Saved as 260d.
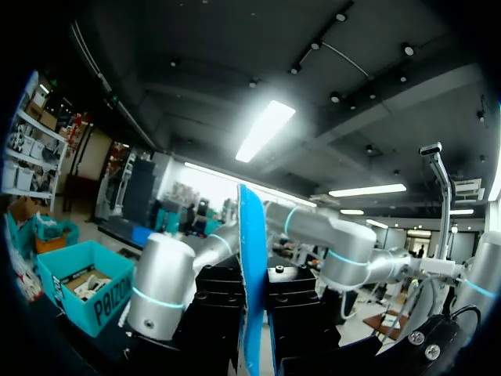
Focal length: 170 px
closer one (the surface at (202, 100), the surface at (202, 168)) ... the surface at (202, 100)
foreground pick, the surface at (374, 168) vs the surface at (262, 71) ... the surface at (262, 71)
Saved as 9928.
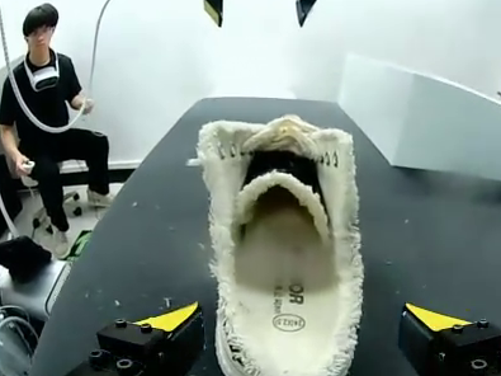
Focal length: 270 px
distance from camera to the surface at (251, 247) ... 0.6 feet
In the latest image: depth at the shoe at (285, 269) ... 0.5 feet
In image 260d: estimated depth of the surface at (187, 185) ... 19.4 feet
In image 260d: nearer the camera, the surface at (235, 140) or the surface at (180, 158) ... the surface at (235, 140)
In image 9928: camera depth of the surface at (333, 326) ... 0.4 feet
